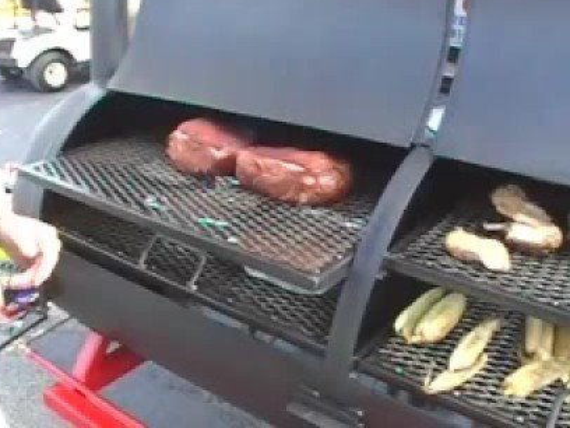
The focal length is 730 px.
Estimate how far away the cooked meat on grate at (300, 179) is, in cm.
120.3
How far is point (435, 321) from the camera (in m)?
1.062
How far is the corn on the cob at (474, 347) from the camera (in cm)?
104.1
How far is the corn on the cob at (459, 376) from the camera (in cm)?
97.6
